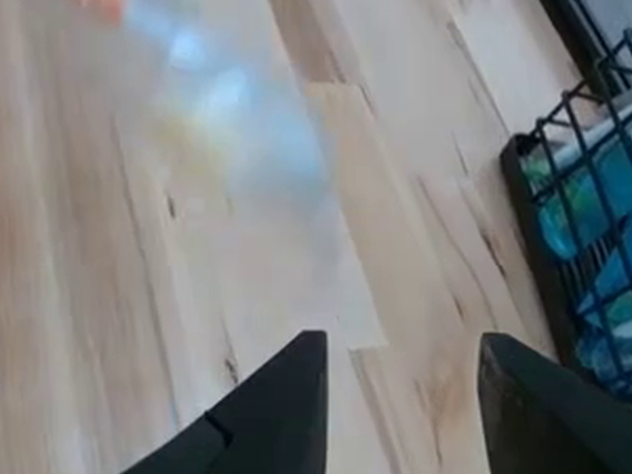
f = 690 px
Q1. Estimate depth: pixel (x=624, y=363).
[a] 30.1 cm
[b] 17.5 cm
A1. a

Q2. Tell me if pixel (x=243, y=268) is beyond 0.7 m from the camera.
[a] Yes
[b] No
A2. b

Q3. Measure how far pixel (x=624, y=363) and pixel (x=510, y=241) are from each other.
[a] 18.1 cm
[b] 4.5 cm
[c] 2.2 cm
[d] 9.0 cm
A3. d

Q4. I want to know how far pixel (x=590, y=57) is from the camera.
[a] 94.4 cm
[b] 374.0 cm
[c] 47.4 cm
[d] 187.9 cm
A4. c

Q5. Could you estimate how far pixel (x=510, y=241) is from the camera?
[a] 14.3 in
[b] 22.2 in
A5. a

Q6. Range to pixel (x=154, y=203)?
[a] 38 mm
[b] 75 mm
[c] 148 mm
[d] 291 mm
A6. d

